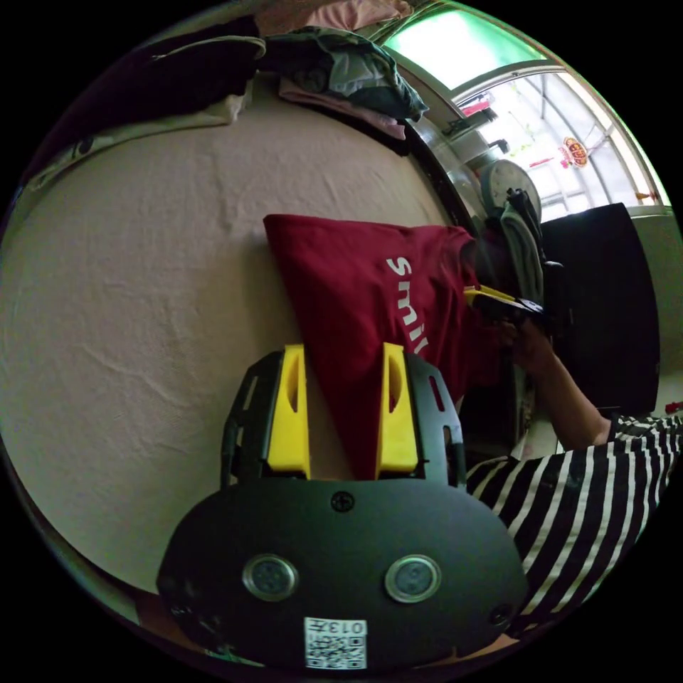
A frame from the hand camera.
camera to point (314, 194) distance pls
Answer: 8.7 inches.
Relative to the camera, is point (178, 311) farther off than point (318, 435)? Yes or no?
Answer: No.
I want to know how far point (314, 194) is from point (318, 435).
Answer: 11.7 inches.
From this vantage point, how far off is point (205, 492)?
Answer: 4.9 inches.
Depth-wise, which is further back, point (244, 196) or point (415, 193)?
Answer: Point (415, 193).
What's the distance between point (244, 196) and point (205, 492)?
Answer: 12.1 inches.
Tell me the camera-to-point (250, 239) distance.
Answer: 6.8 inches.
